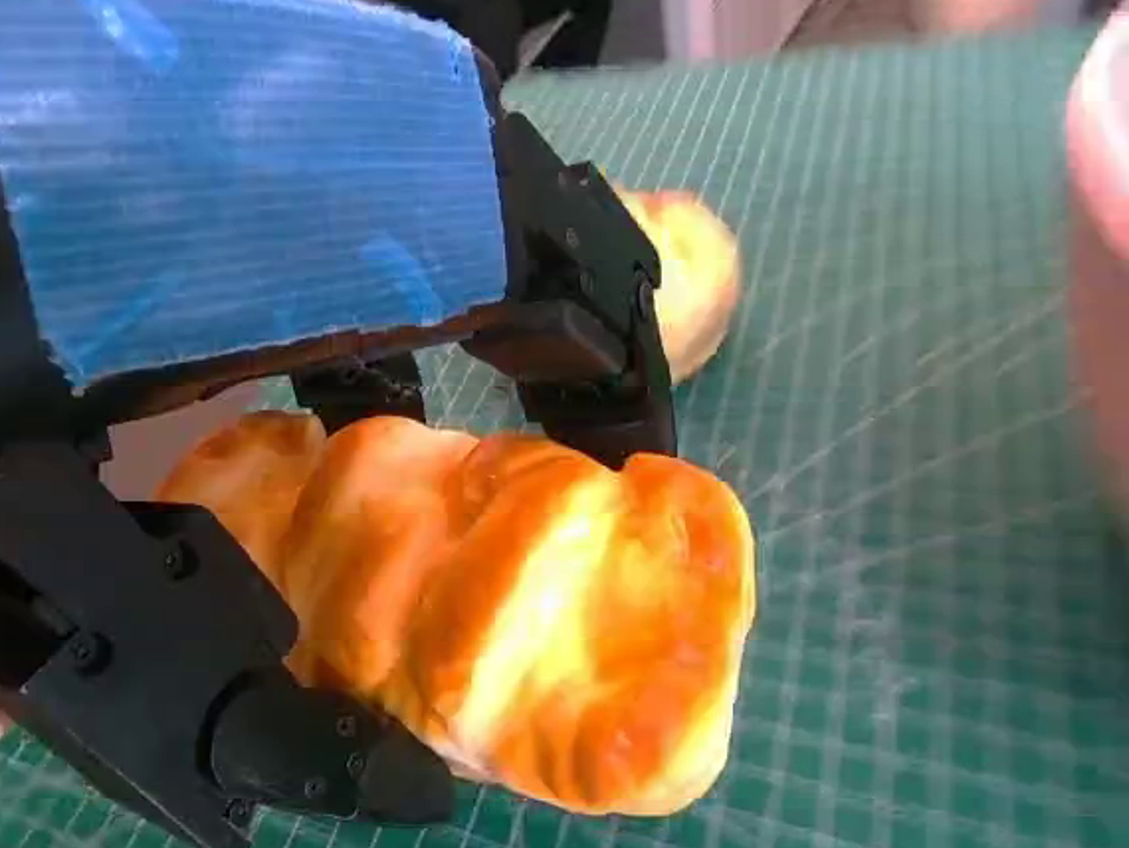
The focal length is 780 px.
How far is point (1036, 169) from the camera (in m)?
0.264
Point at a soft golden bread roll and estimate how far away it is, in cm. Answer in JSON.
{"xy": [696, 300], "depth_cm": 21.5}
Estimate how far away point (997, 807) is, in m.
0.140
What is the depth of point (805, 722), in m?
0.159
